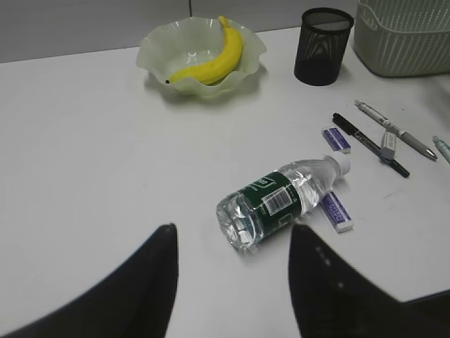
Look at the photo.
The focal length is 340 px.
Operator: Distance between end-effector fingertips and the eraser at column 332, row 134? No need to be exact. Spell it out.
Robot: Sixteen inches.
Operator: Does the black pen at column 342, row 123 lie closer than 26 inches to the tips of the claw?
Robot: Yes.
